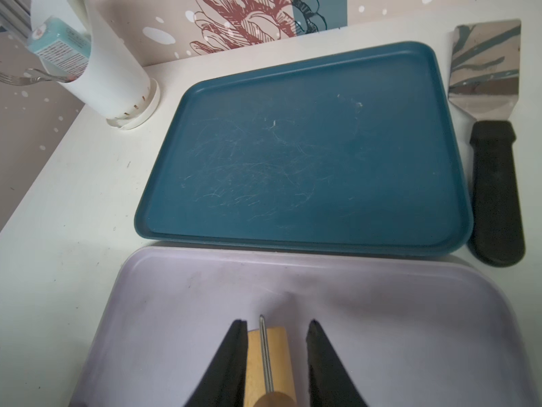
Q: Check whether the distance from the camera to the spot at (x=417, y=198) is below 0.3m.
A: yep
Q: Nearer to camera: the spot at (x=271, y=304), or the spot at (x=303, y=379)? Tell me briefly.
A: That would be the spot at (x=303, y=379).
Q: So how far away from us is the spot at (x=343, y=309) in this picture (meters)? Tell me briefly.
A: Approximately 0.202m.
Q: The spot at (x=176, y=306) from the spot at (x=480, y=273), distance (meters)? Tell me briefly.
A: Roughly 0.285m.
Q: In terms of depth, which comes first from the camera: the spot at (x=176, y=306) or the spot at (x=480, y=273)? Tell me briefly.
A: It looks like the spot at (x=480, y=273) is nearer.
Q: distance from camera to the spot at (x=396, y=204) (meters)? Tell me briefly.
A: About 0.224m.
